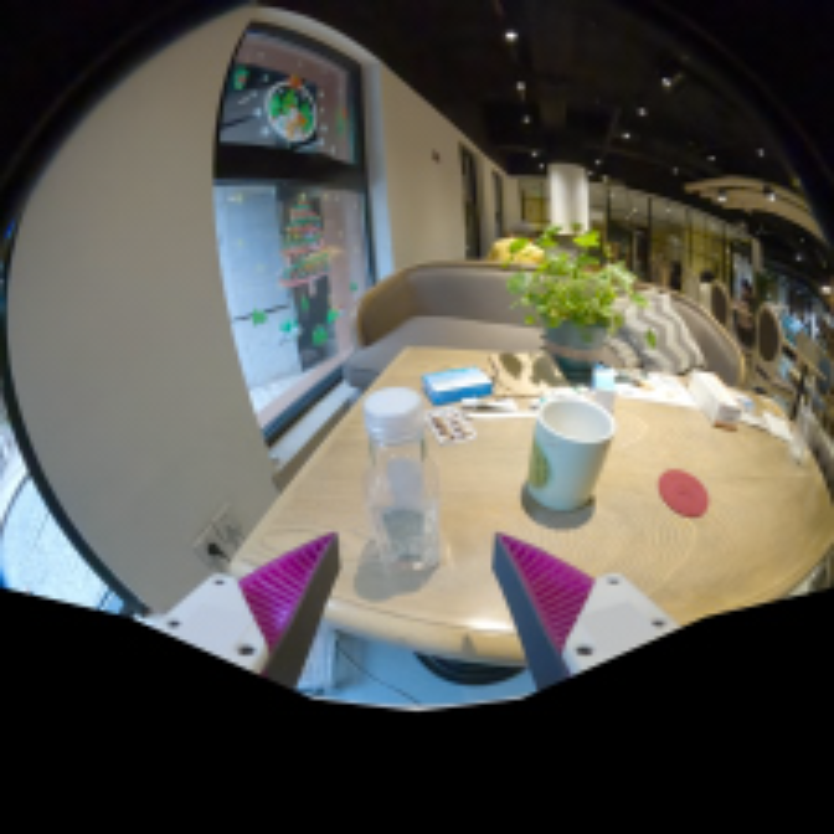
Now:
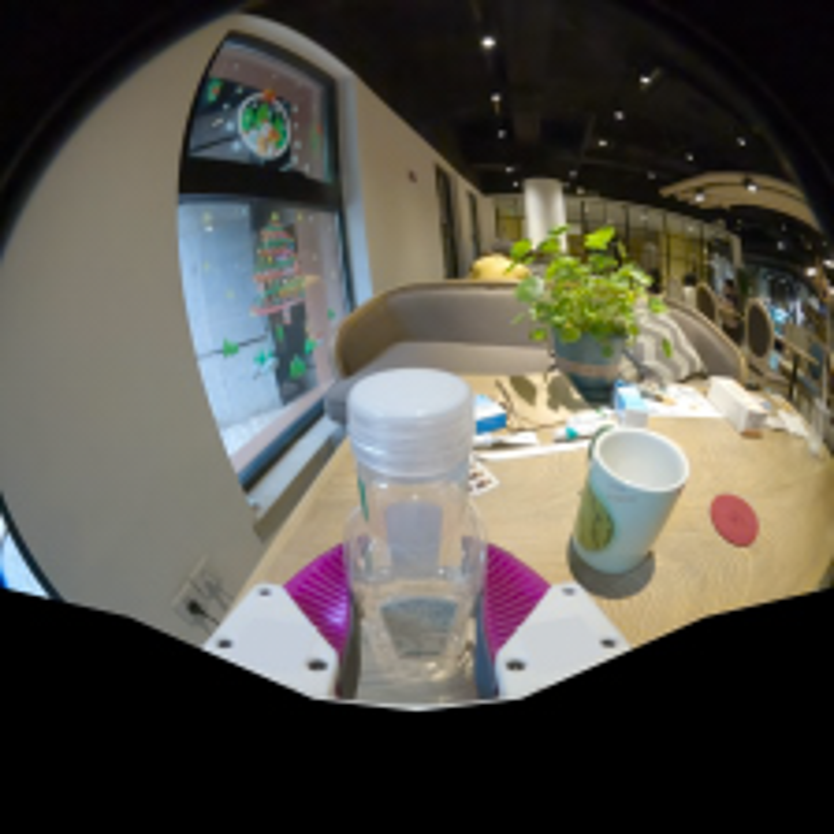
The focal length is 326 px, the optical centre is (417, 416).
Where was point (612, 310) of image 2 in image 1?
[593, 303]
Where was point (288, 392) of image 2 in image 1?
[309, 359]
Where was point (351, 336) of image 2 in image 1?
[371, 310]
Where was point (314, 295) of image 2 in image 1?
[338, 269]
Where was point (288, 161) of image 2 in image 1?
[315, 145]
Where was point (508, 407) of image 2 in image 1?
[495, 379]
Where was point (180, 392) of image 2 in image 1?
[215, 355]
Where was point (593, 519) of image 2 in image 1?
[535, 462]
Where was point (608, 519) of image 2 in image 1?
[545, 462]
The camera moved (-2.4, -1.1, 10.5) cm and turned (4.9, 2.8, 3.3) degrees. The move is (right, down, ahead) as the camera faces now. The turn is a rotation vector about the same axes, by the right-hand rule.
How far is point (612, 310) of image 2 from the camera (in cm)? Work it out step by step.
Same point in image 1: (593, 303)
Lens distortion: too large to triangulate
Depth ≈ 41.6 cm
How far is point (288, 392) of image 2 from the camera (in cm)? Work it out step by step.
Same point in image 1: (309, 359)
Lens distortion: small
Corrected for the turn = (309, 359) rotated by (-4.9, -2.8, -3.3) degrees = (290, 393)
Parallax in x = 290 - 288 = 2 px, too small to triangulate
Depth ≈ 129.2 cm
